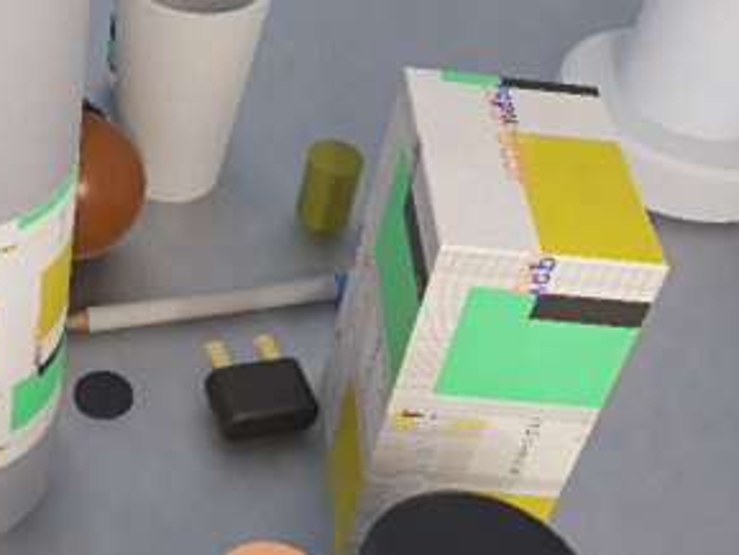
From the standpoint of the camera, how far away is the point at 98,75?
679 mm

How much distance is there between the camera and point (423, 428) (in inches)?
17.32

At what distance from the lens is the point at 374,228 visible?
0.474 meters

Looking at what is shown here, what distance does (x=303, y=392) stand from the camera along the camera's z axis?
1.726 ft

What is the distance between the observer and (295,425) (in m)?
0.528

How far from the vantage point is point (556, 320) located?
0.408 metres

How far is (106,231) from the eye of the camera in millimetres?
546
